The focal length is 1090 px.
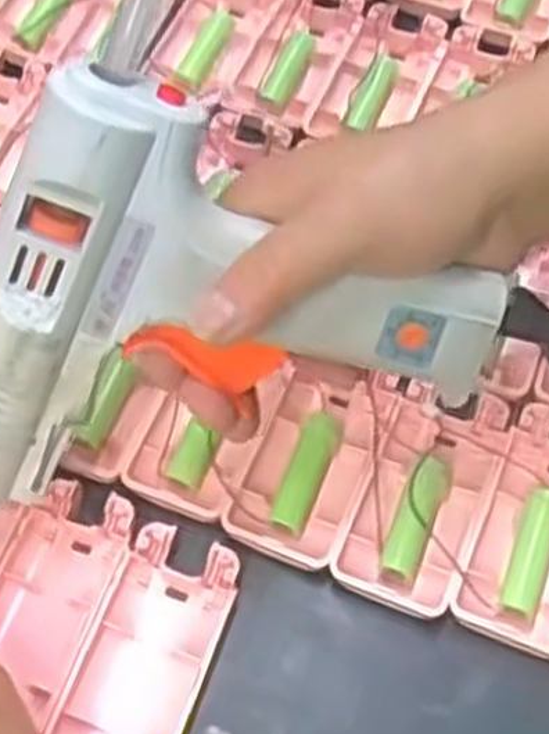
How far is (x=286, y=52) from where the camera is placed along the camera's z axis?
21.61 inches

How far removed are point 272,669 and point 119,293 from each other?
0.518 feet

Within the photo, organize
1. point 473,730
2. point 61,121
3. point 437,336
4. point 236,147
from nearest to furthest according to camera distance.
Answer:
point 61,121, point 437,336, point 473,730, point 236,147

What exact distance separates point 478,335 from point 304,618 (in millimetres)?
135

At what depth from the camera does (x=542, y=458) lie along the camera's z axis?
1.463 feet

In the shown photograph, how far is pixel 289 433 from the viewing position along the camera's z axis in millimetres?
451

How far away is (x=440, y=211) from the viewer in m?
0.328

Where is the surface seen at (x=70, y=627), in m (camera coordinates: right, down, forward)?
(-0.078, 0.099, 0.413)

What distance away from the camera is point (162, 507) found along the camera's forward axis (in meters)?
0.440

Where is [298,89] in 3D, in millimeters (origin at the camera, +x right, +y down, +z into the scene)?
(12, -140, 543)

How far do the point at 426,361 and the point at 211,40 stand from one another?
0.902 ft

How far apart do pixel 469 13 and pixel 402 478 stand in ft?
0.836

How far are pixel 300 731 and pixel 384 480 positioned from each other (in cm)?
10.0

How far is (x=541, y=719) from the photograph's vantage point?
1.321ft

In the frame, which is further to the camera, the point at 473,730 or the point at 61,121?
the point at 473,730

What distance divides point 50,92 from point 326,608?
0.224 metres

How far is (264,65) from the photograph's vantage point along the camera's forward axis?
0.551 metres

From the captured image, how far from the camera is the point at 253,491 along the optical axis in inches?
17.13

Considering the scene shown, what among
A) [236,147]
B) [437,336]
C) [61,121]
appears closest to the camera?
[61,121]

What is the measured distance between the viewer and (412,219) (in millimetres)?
326

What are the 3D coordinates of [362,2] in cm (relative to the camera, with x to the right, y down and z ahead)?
(4.6, -19.1, 56.4)

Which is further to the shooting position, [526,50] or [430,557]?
[526,50]
